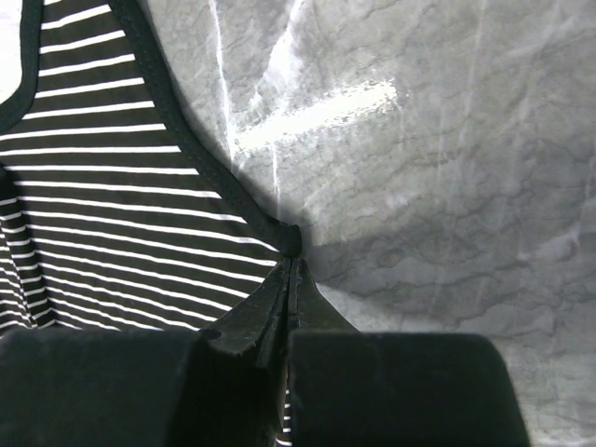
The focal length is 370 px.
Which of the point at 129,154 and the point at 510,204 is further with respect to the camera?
the point at 129,154

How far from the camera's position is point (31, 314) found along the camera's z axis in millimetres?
251

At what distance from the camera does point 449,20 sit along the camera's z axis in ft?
0.330

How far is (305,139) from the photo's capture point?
131mm

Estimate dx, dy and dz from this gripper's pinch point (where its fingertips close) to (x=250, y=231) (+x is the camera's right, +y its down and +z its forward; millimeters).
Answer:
(-18, -14, 4)

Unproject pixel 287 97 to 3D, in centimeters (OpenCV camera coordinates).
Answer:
(-0.6, -4.4, 12.9)

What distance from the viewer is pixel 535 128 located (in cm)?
10.0

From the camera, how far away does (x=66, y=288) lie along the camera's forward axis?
0.239m

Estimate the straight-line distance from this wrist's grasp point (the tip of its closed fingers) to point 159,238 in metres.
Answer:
0.074

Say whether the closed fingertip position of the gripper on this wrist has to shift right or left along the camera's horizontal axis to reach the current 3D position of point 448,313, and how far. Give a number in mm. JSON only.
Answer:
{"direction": "right", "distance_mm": 56}

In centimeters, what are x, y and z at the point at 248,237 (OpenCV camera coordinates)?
(-2.4, 0.7, 15.5)

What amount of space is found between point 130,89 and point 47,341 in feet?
0.489

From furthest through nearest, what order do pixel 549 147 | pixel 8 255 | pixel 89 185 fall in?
pixel 8 255, pixel 89 185, pixel 549 147

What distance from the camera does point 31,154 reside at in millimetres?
203

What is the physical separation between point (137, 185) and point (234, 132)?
0.207ft

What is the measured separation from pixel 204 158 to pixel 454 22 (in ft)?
0.333

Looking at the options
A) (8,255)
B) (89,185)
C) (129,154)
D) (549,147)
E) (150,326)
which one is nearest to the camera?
(549,147)

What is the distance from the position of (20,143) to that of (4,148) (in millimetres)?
17

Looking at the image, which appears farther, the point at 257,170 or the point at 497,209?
the point at 257,170

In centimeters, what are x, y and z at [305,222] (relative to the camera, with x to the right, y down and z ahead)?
(0.0, 0.0, 14.3)

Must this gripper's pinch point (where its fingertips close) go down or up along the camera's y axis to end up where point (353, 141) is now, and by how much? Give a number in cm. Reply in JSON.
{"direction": "up", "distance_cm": 4.6}

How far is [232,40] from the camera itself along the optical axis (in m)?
0.131

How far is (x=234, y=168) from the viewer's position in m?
0.150

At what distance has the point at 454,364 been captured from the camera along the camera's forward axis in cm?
3.2

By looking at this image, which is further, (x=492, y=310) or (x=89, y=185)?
(x=89, y=185)

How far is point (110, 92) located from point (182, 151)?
0.150 feet

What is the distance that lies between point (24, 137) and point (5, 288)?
134 mm
